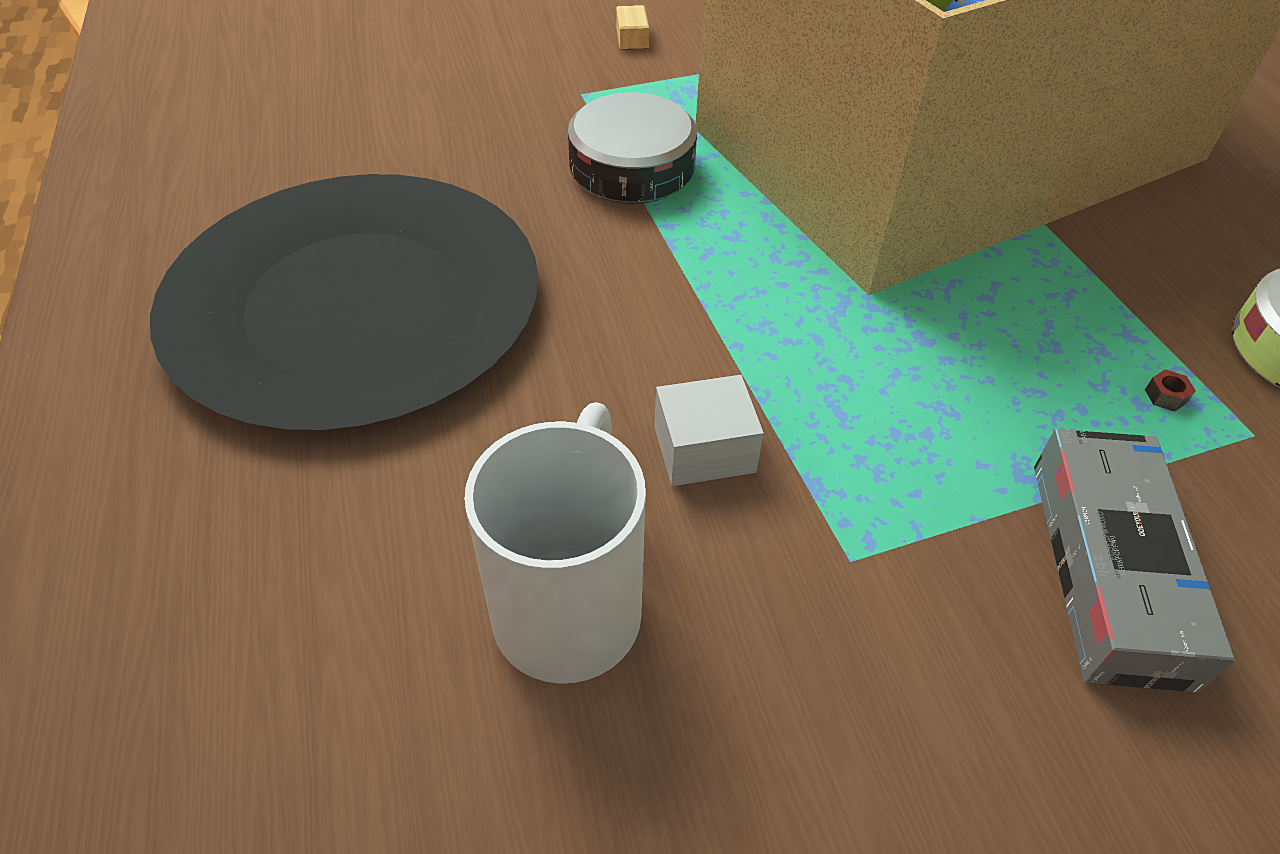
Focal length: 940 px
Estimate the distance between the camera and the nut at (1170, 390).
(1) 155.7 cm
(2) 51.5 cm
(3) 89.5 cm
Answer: 2
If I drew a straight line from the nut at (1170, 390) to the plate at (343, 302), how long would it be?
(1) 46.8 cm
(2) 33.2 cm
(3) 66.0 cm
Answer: 1
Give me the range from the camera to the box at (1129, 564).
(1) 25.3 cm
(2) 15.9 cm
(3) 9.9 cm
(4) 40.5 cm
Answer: 4
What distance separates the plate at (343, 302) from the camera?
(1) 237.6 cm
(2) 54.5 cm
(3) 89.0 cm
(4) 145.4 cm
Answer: 2
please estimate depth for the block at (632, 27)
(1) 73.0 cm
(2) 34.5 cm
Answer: 1
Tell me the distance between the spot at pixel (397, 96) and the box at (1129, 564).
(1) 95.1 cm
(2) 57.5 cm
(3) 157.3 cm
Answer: 2
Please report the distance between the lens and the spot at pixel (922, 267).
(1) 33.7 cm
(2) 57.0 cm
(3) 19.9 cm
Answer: 2
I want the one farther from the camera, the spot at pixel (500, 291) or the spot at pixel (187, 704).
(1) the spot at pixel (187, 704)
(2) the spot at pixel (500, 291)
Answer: 2
